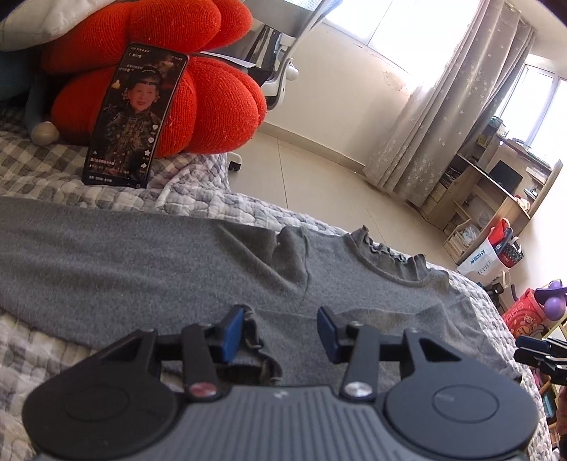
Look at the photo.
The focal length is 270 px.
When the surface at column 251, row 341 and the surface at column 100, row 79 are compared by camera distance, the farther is the surface at column 100, row 79.
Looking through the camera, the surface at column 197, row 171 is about 35.4cm away.
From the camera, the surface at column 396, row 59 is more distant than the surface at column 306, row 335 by 142.4cm.
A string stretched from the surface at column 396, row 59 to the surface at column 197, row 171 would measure 220.3cm.
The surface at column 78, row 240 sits 16.4cm from the camera.
